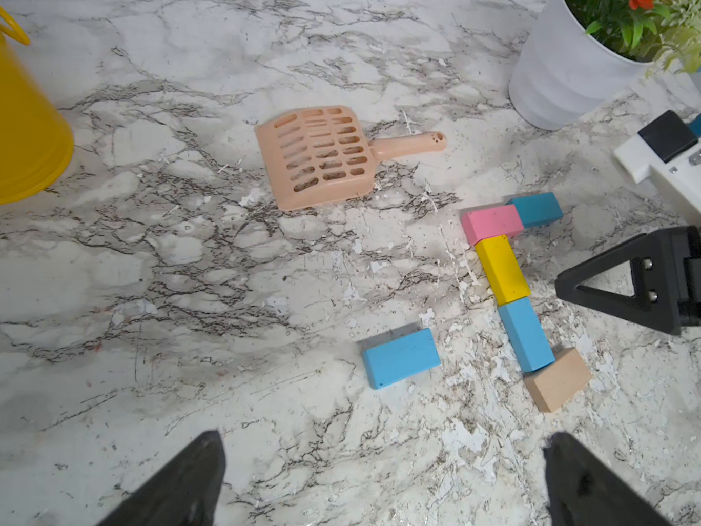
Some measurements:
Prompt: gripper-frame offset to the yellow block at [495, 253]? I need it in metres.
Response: In the end effector's own frame, reaching the yellow block at [495, 253] takes a move of 0.108 m right, 0.063 m down and 0.229 m forward.

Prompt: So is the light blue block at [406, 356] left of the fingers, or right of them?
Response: The answer is right.

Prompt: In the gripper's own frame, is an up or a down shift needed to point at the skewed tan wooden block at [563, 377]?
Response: In the tool frame, pointing straight at the skewed tan wooden block at [563, 377] requires the gripper to move down.

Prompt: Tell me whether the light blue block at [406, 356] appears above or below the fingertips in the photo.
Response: In the photo, the light blue block at [406, 356] is above the fingertips.

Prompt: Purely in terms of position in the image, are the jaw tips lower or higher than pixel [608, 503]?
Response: The jaw tips are higher in the image.

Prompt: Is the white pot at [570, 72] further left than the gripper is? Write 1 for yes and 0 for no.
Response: 0

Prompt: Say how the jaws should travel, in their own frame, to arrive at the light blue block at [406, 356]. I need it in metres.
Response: In the end effector's frame, the offset from the fingertips to the light blue block at [406, 356] is 0.019 m right, 0.105 m down and 0.145 m forward.

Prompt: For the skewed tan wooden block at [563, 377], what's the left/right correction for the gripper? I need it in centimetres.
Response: Roughly 15.9 cm right for the skewed tan wooden block at [563, 377].

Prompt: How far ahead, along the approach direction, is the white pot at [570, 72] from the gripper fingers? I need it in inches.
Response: Approx. 13.5 in.

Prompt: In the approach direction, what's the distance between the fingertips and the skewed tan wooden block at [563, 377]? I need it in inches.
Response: 6.3 in along the approach axis.

